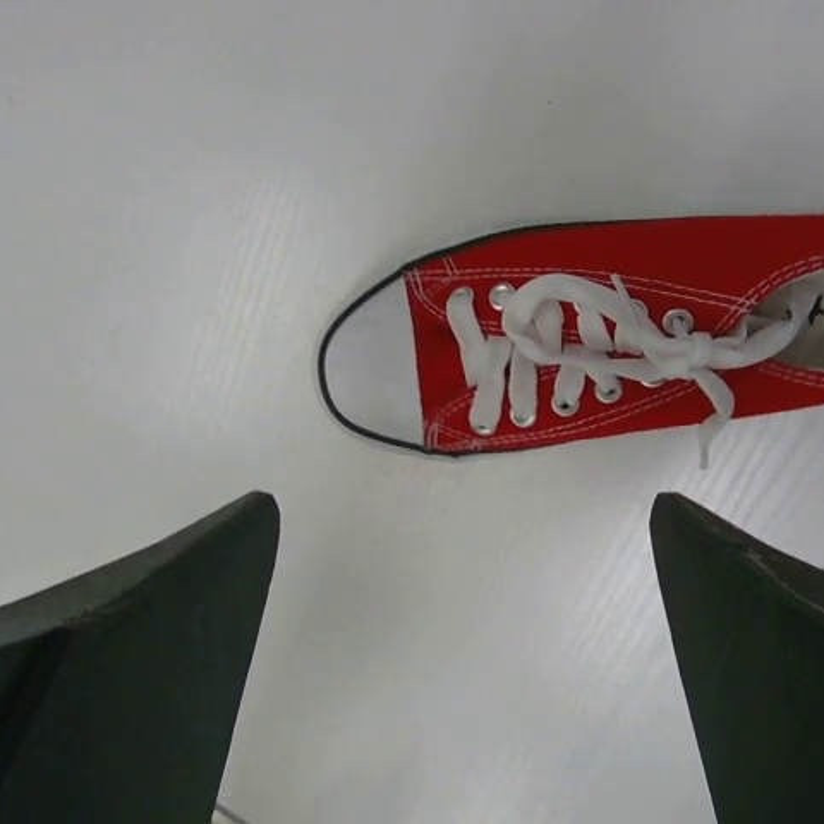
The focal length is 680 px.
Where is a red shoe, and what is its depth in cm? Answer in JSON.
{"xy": [706, 321], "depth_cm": 21.8}
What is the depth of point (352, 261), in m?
0.30
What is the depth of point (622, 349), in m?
0.23
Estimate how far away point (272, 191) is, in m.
0.31
